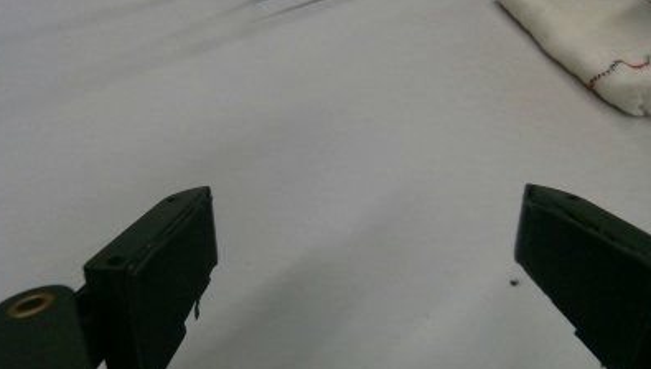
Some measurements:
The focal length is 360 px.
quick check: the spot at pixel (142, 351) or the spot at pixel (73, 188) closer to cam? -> spot at pixel (142, 351)
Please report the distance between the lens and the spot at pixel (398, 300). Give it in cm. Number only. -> 13.9
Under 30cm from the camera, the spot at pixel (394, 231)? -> yes
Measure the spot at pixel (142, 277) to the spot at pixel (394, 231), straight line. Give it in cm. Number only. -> 11.2
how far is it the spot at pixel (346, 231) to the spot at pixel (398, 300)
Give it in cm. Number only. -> 3.5
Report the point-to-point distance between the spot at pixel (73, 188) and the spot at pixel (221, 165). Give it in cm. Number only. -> 6.4
